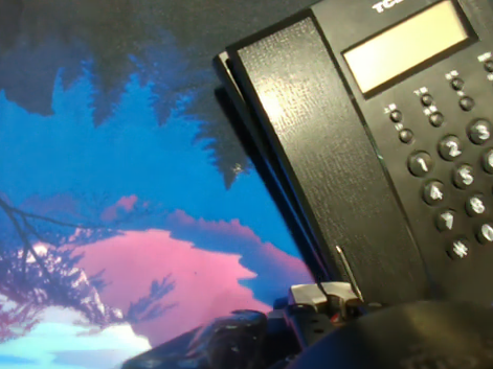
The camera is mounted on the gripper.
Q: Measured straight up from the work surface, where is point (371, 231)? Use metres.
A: 0.056 m.
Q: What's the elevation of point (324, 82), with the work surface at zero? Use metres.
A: 0.061 m.
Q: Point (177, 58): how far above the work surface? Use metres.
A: 0.000 m.
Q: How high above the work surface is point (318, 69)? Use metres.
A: 0.062 m.
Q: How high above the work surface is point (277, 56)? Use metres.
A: 0.063 m.
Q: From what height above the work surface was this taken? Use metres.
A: 0.312 m.
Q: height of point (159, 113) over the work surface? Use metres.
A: 0.000 m.
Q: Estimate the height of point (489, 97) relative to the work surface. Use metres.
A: 0.057 m.
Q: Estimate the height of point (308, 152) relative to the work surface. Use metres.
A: 0.060 m.
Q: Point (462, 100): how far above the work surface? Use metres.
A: 0.058 m.
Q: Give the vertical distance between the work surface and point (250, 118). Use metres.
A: 0.047 m.
